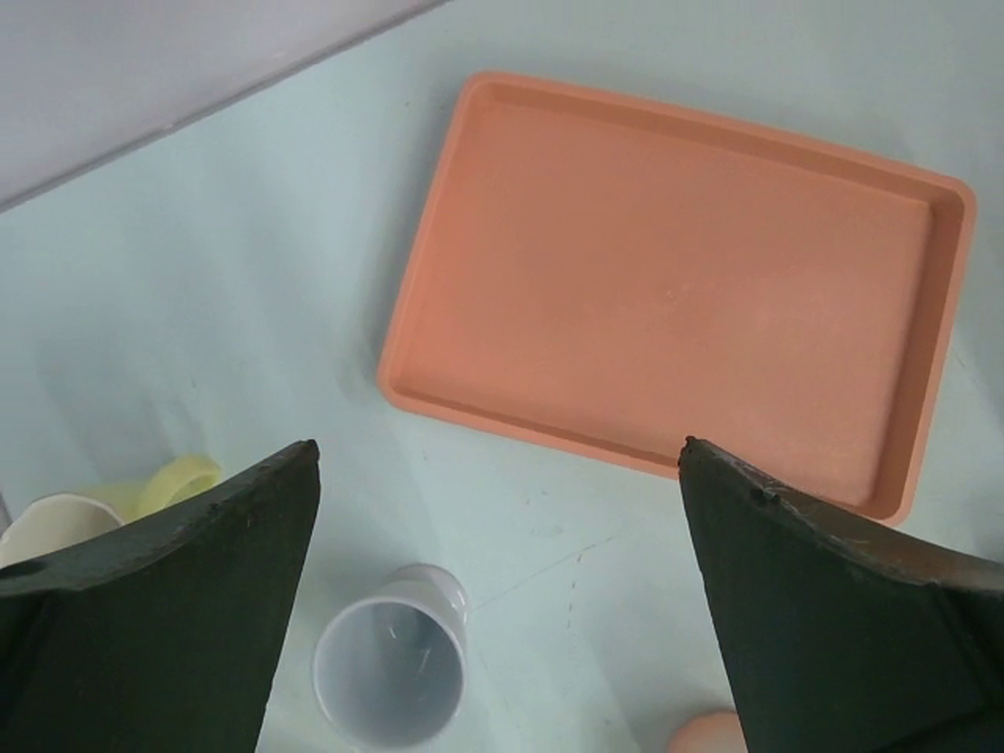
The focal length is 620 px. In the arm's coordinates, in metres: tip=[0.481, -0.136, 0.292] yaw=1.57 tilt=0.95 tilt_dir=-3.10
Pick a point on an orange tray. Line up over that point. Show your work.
Orange tray: pixel (639, 275)
Going straight down, the gripper lands at: (522, 428)
Gap right in the picture ~ 0.078 m
Gap up in the picture ~ 0.100 m
Picture right, in the arm's axes = (cos(yaw), sin(yaw)) = (cos(1.57), sin(1.57)) = (0.001, 1.000)
Picture up, in the arm's axes = (-sin(yaw), cos(yaw)) = (-1.000, 0.001)
Move = gap right * picture right + gap up * picture up = 0.078 * (0.001, 1.000) + 0.100 * (-1.000, 0.001) = (-0.100, 0.078) m
Goal = tip + move = (0.481, -0.136) + (-0.100, 0.078) = (0.381, -0.058) m
Length of the move = sqrt((-0.100)**2 + 0.078**2) = 0.127 m
Lined up already (within 0.02 m)? 0.127 >= 0.02, so no
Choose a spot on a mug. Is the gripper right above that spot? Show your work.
Mug: pixel (388, 658)
Going straight down, the gripper lands at: (522, 428)
Gap right in the picture ~ -0.087 m
Gap up in the picture ~ -0.145 m
Picture right, in the arm's axes = (cos(yaw), sin(yaw)) = (cos(1.57), sin(1.57)) = (0.001, 1.000)
Picture up, in the arm's axes = (-sin(yaw), cos(yaw)) = (-1.000, 0.001)
Move = gap right * picture right + gap up * picture up = -0.087 * (0.001, 1.000) + (-0.145) * (-1.000, 0.001) = (0.145, -0.087) m
Goal = tip + move = (0.481, -0.136) + (0.145, -0.087) = (0.626, -0.223) m
Length of the move = sqrt(0.145**2 + (-0.087)**2) = 0.169 m
Lined up (within 0.02 m)? 0.169 >= 0.02, so no
